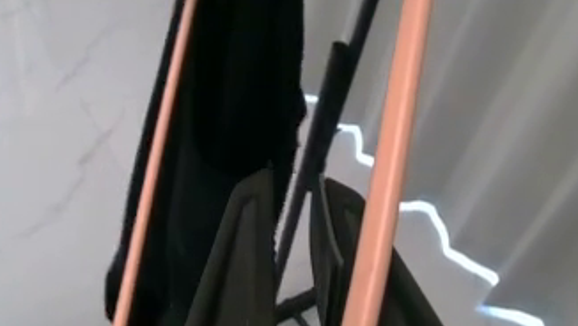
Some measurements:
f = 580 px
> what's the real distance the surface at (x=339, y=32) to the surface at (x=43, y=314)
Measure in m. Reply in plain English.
Straight line: 1.14 m.
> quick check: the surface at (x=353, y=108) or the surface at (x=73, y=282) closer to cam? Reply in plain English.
The surface at (x=73, y=282), by the look of it.
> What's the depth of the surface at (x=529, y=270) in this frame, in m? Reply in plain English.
Close to 1.37 m.
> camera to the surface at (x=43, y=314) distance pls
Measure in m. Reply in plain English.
Approximately 1.22 m.
